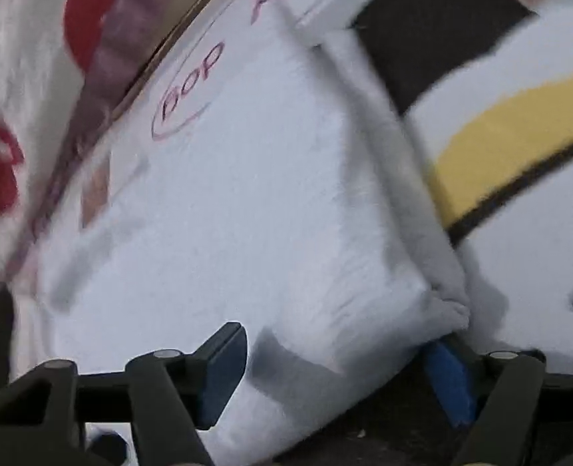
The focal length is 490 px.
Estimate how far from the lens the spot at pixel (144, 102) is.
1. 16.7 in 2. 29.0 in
1
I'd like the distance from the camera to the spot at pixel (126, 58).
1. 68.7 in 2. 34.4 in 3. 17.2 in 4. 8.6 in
3
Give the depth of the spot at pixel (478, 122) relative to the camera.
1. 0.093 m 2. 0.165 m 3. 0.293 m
2
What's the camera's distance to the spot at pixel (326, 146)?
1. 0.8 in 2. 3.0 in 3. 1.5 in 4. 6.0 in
4
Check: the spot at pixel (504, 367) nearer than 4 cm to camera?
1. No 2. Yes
1
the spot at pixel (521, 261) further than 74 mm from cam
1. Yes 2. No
1
